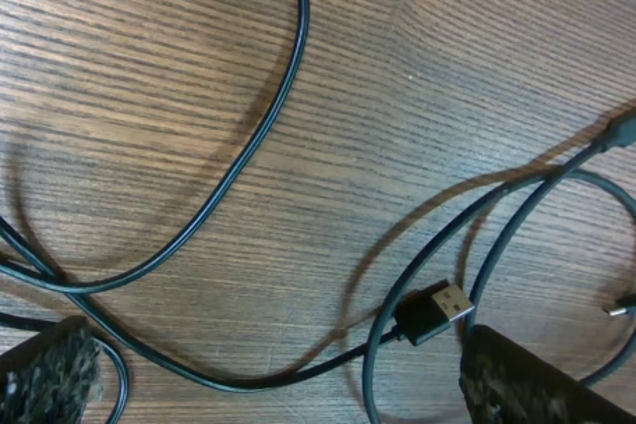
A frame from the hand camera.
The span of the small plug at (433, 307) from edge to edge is 16mm.
